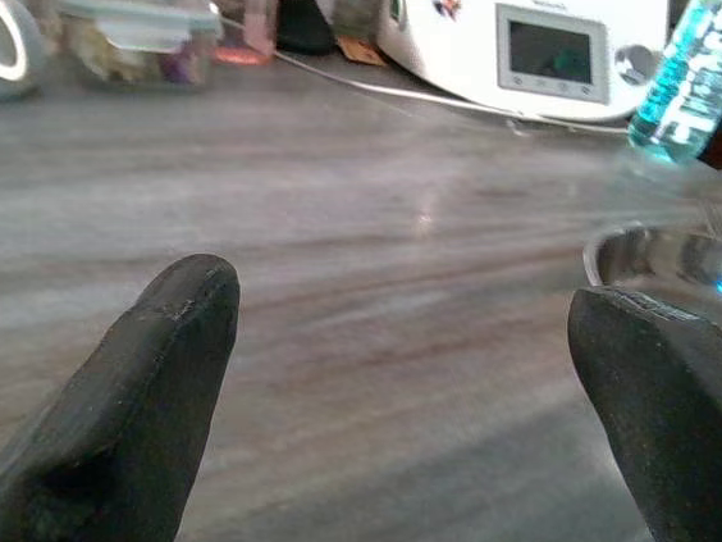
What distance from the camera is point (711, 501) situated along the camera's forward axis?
64 mm

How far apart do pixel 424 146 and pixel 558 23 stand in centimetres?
21.5

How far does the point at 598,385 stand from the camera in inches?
3.61

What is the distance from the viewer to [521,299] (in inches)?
9.83

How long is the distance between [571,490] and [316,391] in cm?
8.9

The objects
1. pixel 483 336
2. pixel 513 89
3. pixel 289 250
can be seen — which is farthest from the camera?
pixel 513 89

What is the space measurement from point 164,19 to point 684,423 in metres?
0.388

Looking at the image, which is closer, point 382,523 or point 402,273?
point 382,523

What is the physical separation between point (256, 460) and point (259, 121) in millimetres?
283

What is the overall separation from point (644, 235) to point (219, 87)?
1.097 ft

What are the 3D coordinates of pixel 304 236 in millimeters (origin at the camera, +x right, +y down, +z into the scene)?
(-29, -18, 261)

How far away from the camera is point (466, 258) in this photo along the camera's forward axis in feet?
0.892

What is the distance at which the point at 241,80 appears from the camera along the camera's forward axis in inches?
17.81

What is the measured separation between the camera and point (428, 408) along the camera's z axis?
0.605 ft

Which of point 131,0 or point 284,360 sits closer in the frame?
point 284,360

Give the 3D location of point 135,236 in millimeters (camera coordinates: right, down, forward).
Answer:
(-103, -16, 236)

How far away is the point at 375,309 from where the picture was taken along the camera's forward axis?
22.4cm

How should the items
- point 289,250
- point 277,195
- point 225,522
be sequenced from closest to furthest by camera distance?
1. point 225,522
2. point 289,250
3. point 277,195

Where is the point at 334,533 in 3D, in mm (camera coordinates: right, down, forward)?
(-7, 71, 142)

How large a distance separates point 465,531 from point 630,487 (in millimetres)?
80

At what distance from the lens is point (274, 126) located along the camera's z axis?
37.5 centimetres

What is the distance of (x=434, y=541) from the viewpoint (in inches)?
5.72

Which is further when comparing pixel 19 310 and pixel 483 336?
pixel 483 336
